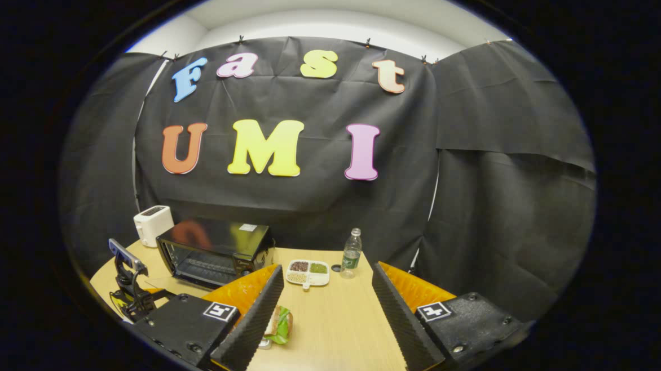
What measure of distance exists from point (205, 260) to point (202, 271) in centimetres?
6.6

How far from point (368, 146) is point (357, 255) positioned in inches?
21.34

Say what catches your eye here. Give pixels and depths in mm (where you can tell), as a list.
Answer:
- wooden table (340, 334)
- sectioned snack plate (308, 272): 593 mm

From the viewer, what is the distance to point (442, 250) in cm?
73.8

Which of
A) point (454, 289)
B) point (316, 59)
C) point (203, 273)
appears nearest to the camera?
point (203, 273)

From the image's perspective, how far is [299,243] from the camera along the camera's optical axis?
0.840 meters

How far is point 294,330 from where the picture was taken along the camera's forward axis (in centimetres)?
31.5

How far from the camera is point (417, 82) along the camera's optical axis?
0.801 m

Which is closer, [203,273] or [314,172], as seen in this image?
[203,273]

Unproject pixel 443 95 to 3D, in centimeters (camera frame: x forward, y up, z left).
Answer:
(76.6, 59.8, -65.1)

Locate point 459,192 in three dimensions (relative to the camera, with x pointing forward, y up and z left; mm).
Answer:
(706, -25, -616)

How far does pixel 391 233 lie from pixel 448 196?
0.375 metres

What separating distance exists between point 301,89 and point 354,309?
1.034 metres

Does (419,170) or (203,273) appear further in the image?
(419,170)

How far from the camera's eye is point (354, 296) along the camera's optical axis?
1.605 ft

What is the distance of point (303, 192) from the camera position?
0.814 meters

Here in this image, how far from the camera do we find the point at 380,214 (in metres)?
0.868

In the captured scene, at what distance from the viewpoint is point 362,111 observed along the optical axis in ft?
2.646
